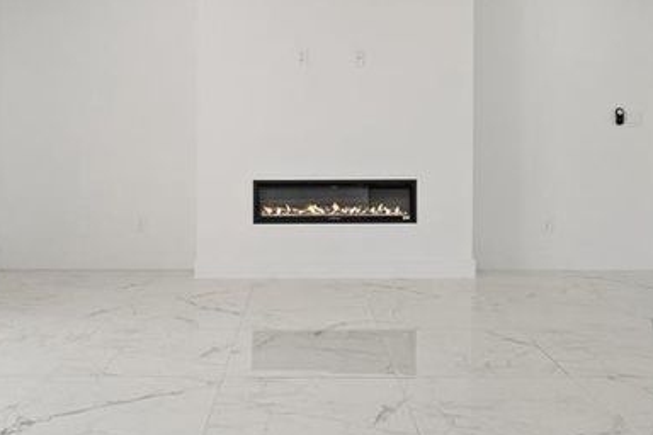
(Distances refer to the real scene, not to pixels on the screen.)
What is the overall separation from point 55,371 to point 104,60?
3.25 m

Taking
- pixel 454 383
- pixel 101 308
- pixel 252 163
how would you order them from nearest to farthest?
pixel 454 383, pixel 101 308, pixel 252 163

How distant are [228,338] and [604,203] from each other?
3.54m

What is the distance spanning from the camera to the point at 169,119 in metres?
6.22

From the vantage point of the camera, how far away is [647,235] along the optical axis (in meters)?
6.18

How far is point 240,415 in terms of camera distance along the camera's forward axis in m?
3.09

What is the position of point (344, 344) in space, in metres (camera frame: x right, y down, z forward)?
(0.10, 0.66, 4.12)

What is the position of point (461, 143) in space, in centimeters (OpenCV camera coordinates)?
(107, -59, 582)

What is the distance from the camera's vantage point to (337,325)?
178 inches

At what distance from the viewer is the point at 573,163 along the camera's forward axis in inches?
242

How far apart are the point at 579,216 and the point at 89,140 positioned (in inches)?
161

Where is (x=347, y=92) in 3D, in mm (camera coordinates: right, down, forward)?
(174, -992, 5798)

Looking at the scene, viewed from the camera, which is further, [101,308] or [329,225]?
[329,225]

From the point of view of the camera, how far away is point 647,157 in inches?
242

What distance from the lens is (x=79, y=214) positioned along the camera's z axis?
20.7 ft

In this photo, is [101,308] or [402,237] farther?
[402,237]

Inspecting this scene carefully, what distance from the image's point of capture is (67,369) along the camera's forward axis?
370cm

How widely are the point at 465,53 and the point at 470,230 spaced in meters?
1.39

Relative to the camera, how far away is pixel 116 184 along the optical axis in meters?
6.29

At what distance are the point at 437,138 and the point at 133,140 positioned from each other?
8.19 ft

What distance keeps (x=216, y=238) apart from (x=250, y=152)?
2.37 ft

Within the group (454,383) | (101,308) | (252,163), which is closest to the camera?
(454,383)
